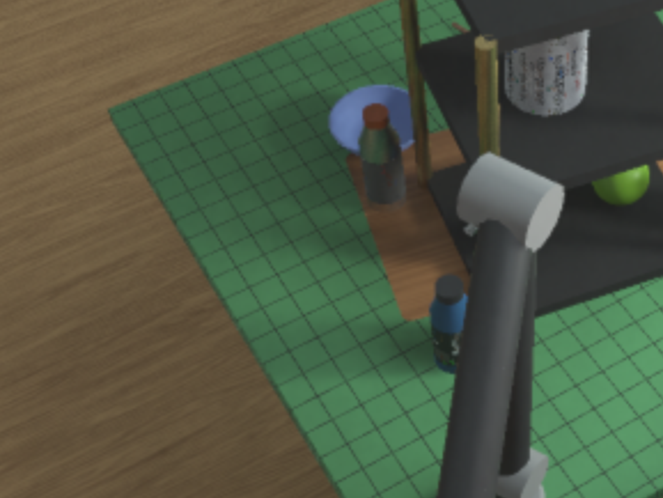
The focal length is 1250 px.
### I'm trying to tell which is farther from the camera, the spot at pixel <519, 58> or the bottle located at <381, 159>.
the bottle located at <381, 159>

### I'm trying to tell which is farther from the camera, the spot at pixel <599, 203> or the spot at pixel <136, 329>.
the spot at pixel <136, 329>

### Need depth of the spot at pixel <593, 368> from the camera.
approximately 1.36 m

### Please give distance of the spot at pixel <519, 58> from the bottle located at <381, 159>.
approximately 0.27 m

